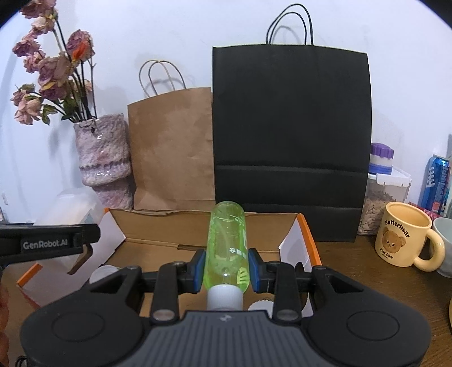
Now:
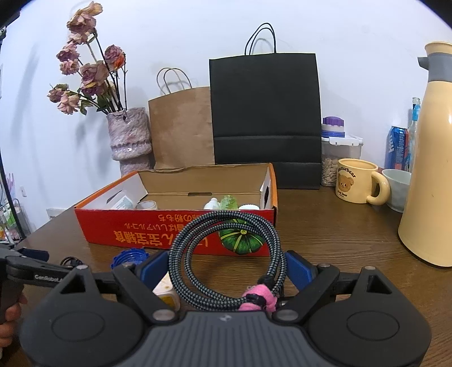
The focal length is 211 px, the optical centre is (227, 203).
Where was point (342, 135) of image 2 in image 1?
[390, 171]
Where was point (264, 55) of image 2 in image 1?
[295, 47]
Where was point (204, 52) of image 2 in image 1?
[205, 40]
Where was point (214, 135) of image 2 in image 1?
[217, 161]
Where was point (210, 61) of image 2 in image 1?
[215, 49]
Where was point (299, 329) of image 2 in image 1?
on the gripper
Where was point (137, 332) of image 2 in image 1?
on the gripper
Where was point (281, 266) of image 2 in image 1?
out of view
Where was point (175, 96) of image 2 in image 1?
[163, 99]
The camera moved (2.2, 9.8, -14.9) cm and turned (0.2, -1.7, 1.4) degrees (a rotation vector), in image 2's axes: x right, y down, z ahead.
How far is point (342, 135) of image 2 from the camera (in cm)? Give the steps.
Same point in image 1: (390, 171)
Lens distortion: too large to triangulate
Estimated depth ≈ 42.8 cm
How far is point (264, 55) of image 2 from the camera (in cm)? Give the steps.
Same point in image 1: (295, 47)
Lens distortion: too large to triangulate
Estimated depth ≈ 38.6 cm
